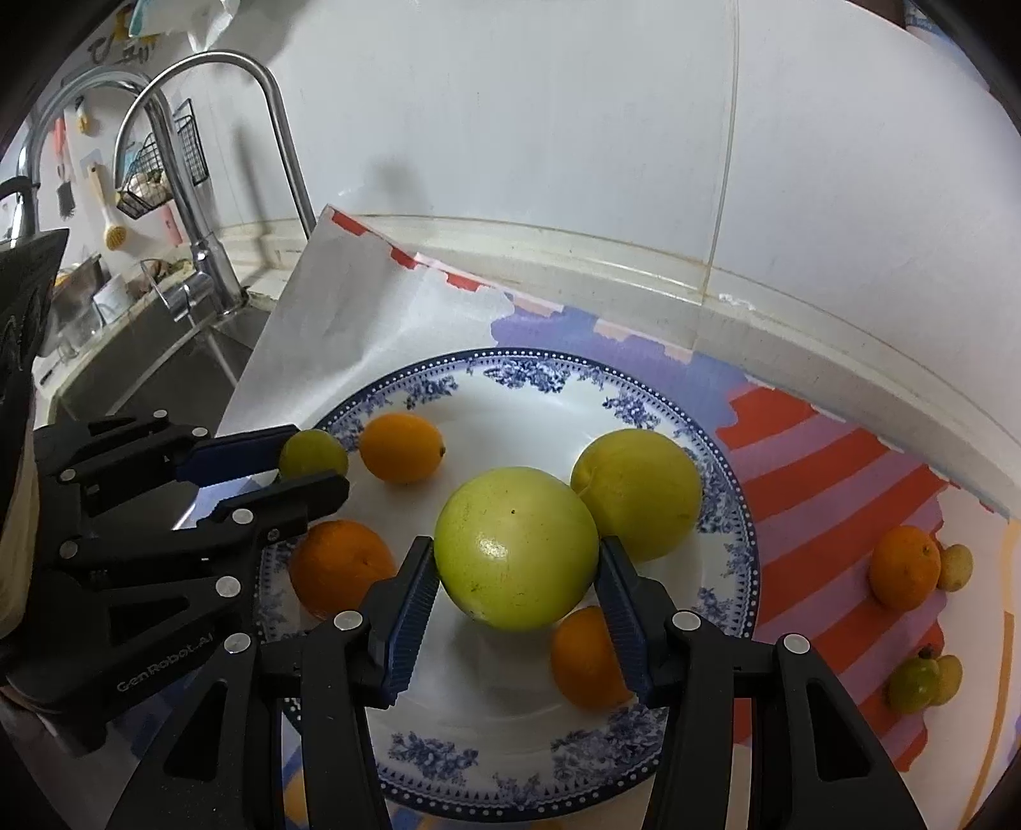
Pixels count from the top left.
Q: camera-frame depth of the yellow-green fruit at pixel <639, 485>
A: The yellow-green fruit at pixel <639, 485> is at a depth of 12.3 centimeters.
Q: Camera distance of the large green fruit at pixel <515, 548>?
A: From the lens, the large green fruit at pixel <515, 548> is about 9.5 centimeters away.
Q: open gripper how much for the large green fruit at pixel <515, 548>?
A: Width-wise, the large green fruit at pixel <515, 548> comes in at 4.5 centimeters.
